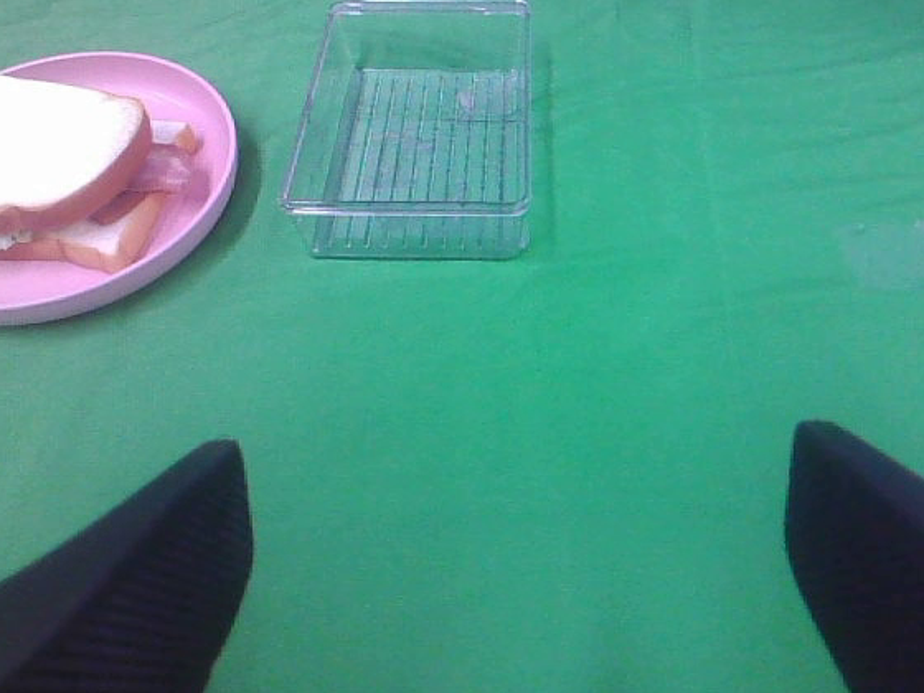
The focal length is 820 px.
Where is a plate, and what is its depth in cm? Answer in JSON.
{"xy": [33, 291], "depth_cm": 44.3}
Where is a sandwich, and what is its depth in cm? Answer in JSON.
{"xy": [81, 172], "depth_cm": 43.3}
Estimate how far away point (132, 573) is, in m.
0.086
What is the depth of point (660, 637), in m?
0.335
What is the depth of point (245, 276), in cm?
45.5
